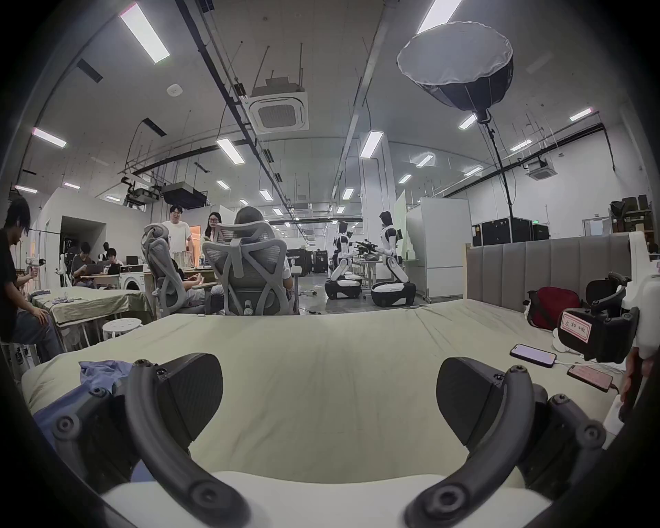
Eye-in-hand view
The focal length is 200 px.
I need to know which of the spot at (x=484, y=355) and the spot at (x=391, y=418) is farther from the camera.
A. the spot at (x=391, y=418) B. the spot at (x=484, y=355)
B. the spot at (x=484, y=355)

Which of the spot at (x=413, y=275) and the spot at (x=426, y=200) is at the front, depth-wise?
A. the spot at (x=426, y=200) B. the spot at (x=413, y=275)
A. the spot at (x=426, y=200)

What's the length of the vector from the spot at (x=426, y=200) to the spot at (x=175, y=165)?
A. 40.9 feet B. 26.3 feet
B. 26.3 feet

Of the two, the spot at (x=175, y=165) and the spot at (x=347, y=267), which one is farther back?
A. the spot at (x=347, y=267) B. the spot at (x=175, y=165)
B. the spot at (x=175, y=165)

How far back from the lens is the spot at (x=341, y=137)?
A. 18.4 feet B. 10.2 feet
A. 18.4 feet

